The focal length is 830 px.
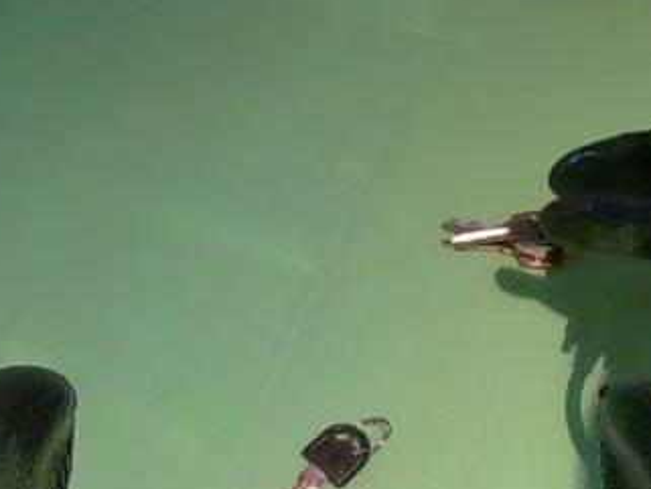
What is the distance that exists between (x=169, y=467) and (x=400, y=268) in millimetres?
132

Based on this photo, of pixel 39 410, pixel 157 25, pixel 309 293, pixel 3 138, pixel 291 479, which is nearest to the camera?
pixel 39 410

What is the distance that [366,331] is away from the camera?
33.4cm

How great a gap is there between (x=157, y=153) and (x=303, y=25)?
0.416ft

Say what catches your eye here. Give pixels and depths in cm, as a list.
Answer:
- small black key (333,455): 29.3 cm
- silver keys (493,234): 36.7 cm

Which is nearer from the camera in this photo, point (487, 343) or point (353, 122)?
point (487, 343)

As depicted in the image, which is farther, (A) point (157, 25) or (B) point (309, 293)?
(A) point (157, 25)

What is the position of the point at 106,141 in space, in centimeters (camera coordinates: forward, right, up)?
(41.2, -10.9, 5.0)

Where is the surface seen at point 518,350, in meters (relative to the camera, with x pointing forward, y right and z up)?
(0.329, 0.076, -0.043)

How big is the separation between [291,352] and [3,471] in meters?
0.255

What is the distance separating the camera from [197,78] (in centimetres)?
44.6

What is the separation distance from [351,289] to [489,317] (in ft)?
0.190

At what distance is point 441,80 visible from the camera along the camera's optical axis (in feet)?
1.456

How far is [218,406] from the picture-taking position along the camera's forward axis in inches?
12.14

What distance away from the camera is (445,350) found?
329mm

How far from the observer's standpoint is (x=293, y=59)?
1.496 ft

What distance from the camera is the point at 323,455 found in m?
0.293

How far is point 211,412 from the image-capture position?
30.6 cm
